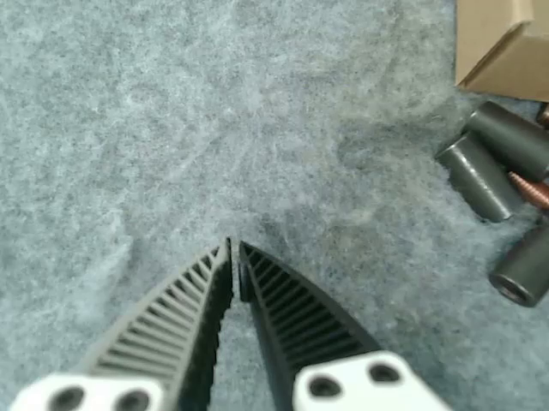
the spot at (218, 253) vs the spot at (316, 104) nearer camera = the spot at (218, 253)
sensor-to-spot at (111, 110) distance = 170 mm
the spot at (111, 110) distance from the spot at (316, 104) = 90 mm
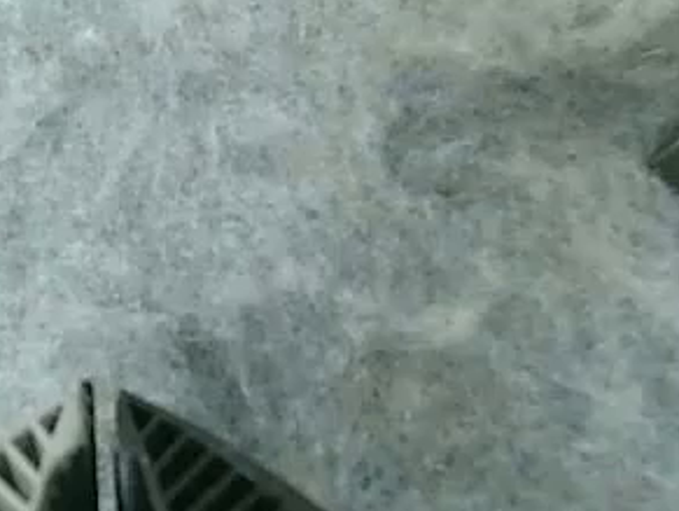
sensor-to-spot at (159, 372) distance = 154 mm
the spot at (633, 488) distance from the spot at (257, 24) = 91 mm
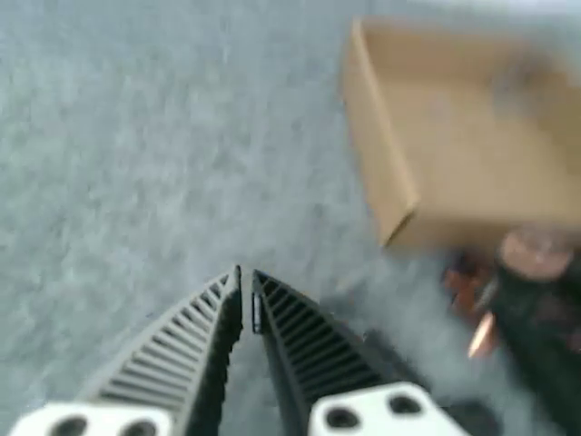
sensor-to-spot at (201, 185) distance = 227 mm
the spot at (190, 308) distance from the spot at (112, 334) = 92 mm
